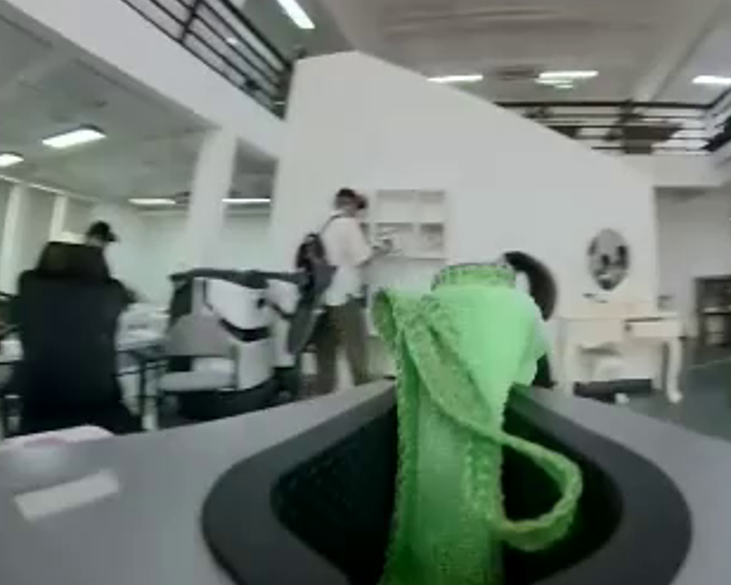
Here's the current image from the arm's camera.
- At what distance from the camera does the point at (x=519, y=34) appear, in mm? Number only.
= 4521
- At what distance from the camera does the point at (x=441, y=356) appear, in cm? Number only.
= 9.7
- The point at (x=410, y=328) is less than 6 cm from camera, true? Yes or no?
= No
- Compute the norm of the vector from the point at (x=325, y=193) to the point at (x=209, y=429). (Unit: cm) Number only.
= 363.3
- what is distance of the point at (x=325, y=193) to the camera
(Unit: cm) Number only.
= 355.1
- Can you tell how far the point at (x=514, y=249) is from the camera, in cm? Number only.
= 293.4
